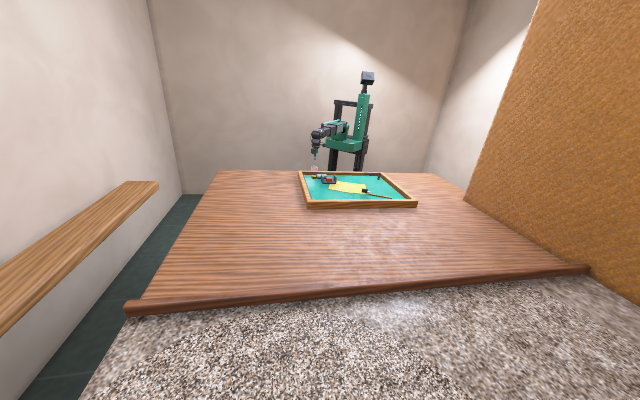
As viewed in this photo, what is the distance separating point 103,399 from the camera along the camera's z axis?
0.492 meters

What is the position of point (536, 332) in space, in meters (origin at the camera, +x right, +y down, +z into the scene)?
(0.675, 0.413, 0.727)

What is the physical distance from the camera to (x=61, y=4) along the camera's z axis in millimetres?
1260

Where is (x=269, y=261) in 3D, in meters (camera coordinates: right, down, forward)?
(-0.198, 0.242, 0.917)

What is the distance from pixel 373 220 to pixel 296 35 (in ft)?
7.335

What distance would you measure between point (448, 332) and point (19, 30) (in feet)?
6.945

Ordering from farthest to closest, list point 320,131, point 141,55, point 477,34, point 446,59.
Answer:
1. point 446,59
2. point 477,34
3. point 141,55
4. point 320,131

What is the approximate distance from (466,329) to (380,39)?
2.896 meters

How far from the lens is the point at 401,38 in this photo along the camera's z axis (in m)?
2.636

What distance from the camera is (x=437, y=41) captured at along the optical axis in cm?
271.9

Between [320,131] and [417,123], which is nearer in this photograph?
[320,131]

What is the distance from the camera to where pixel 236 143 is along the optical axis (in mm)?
2801

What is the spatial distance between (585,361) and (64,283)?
2.220 meters

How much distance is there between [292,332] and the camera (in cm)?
66.1

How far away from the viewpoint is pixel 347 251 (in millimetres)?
1015

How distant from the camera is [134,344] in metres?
0.596

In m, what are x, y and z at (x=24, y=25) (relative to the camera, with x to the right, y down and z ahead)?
(-1.355, -0.800, 1.070)

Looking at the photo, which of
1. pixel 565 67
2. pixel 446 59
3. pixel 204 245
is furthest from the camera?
pixel 446 59

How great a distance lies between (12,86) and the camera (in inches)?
40.10

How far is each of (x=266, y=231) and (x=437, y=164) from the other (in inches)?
111.21

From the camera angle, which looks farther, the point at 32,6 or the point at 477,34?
the point at 477,34

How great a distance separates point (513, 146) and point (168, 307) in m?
1.751

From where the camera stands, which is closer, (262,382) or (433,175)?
(262,382)
